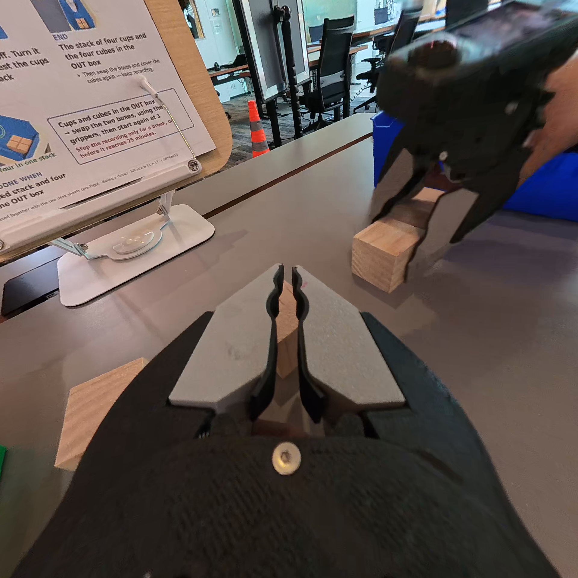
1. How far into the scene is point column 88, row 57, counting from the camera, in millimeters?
229 mm.
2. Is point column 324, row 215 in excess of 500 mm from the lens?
Nope.
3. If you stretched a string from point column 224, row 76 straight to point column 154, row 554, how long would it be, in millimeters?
4955 mm.
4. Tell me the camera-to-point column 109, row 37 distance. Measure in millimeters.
234 mm.
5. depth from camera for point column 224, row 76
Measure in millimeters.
3658 mm.
